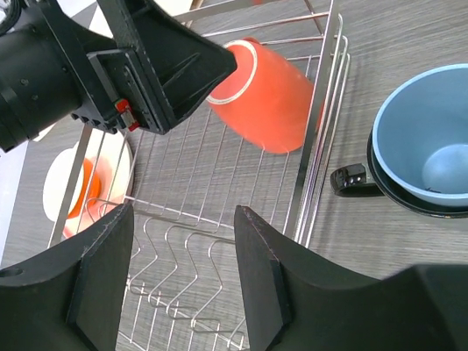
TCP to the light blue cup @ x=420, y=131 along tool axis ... 3.8 inches
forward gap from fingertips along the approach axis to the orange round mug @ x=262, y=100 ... 5.5 inches
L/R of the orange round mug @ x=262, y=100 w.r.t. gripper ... right
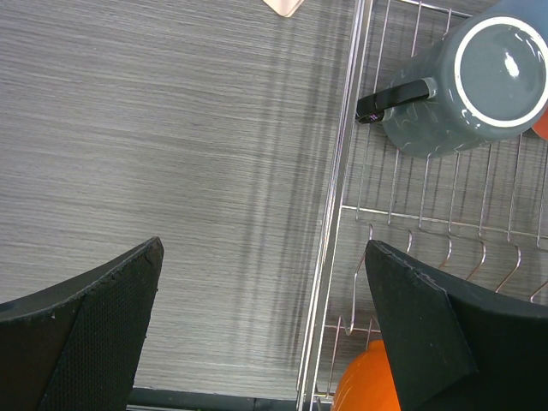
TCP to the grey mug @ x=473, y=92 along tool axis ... 4.3 inches
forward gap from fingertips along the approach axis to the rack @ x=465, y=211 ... 5.0 inches
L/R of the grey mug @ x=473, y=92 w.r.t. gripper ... right
